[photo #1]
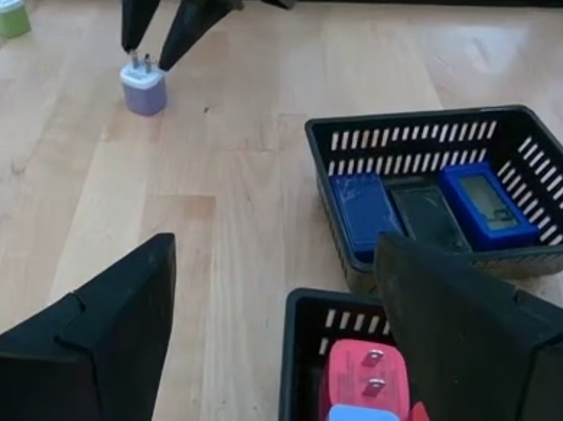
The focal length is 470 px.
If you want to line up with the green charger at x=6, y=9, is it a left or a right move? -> Left.
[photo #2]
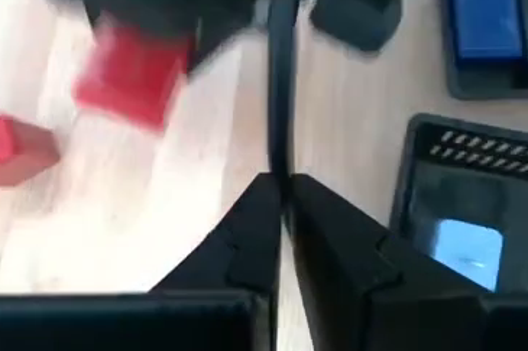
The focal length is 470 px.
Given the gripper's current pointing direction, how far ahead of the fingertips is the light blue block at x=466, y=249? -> 8.4 cm.
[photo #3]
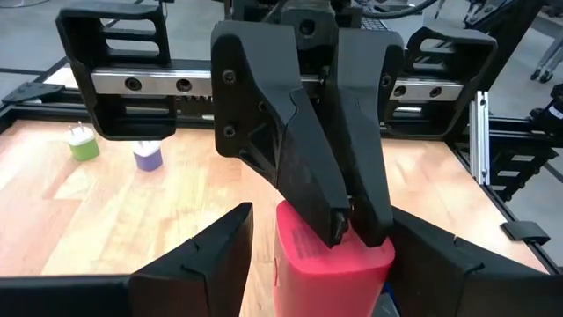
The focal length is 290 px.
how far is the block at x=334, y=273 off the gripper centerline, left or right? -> Right: 0.4 cm.
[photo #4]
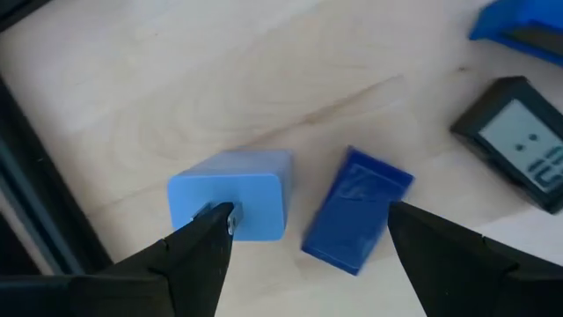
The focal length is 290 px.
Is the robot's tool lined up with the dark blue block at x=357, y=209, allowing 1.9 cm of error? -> No.
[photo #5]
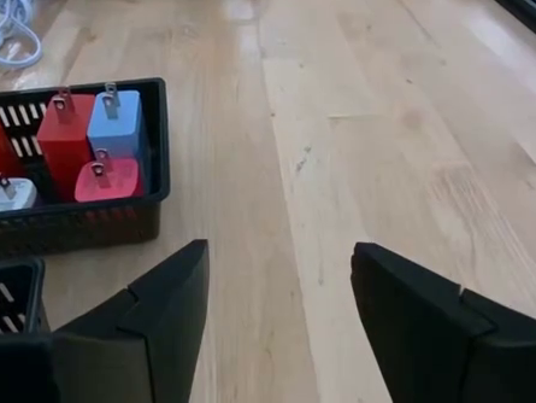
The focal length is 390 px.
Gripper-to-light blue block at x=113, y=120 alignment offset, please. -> Left: 8.6 cm, then up: 1.2 cm.
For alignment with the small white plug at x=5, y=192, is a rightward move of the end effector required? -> No.
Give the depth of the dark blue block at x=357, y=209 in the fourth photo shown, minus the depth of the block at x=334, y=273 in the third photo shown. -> 6.6 cm.
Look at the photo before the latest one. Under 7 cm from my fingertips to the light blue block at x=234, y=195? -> Yes.
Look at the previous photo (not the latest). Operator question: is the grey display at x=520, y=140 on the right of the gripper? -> Yes.
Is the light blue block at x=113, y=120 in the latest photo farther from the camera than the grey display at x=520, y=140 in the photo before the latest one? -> Yes.
